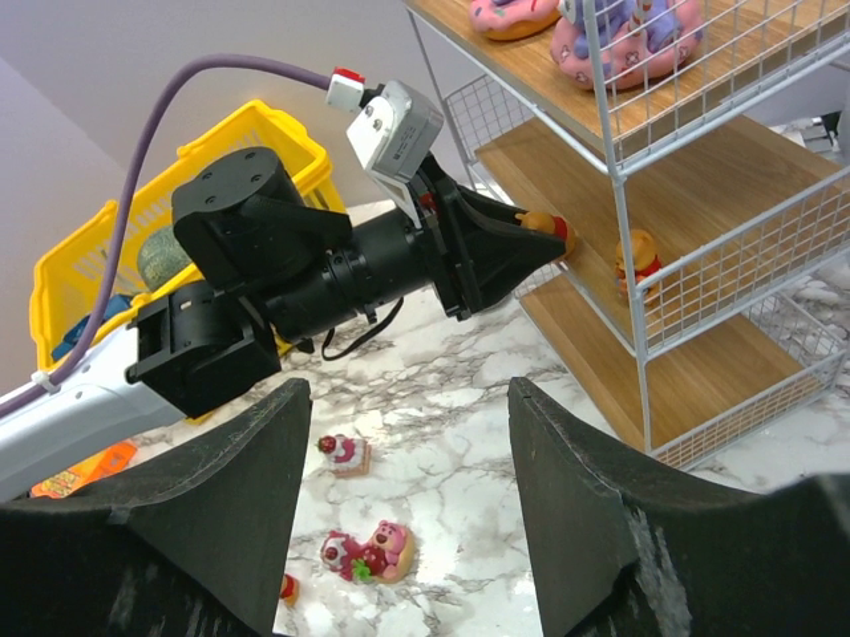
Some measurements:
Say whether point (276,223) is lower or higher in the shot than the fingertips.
higher
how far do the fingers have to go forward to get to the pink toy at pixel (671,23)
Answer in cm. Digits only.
15
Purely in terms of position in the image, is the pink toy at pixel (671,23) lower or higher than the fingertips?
higher
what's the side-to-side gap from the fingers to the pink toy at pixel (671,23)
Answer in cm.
right by 11
